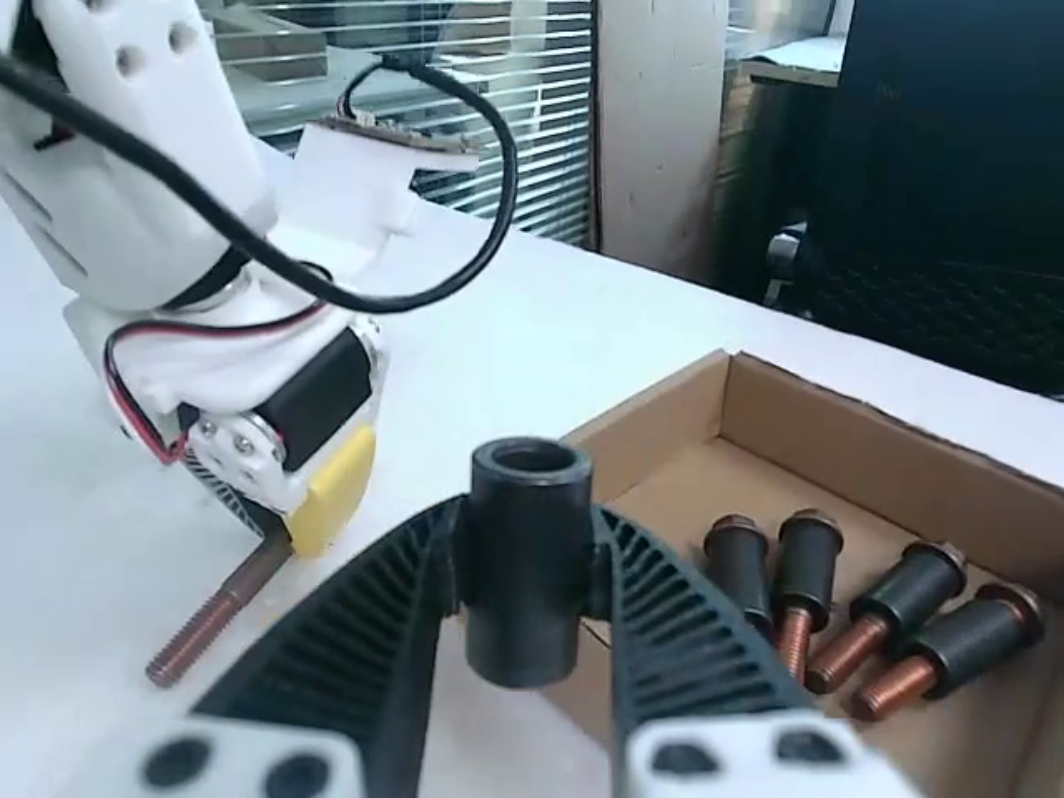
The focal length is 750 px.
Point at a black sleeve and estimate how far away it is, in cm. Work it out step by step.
Position in the image: (526, 557)
Endpoints: (459, 559), (593, 567)
Size in pixels = √((593 - 459)² + (567 - 559)²) = 134 px
Real size ≈ 2.2 cm
Depth = focal length · real size / size in pixels = 750 · 2.2 / 134 = 12.3 cm
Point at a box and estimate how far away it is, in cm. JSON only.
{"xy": [866, 481], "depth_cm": 28.0}
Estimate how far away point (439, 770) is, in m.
0.190
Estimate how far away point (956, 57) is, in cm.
59.3
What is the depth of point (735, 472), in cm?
29.3
